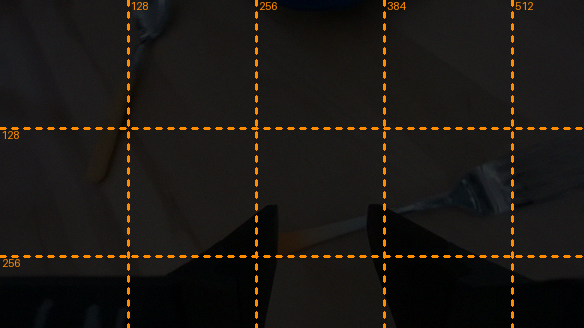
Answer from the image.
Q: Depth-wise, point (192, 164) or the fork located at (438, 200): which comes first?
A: fork located at (438, 200)
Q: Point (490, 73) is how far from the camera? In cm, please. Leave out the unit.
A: 16.5
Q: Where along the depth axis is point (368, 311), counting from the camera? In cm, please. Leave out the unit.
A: 15.5
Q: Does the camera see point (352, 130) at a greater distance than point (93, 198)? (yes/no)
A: no
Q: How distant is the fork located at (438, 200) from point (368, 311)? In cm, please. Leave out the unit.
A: 6.9
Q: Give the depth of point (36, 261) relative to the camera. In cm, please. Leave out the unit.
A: 24.3
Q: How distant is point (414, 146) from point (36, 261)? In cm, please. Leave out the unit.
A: 30.5
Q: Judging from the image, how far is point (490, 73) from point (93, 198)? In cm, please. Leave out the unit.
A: 29.4
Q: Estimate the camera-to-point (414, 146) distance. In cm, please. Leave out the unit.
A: 16.8
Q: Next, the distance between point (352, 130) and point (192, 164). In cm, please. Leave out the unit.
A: 11.6
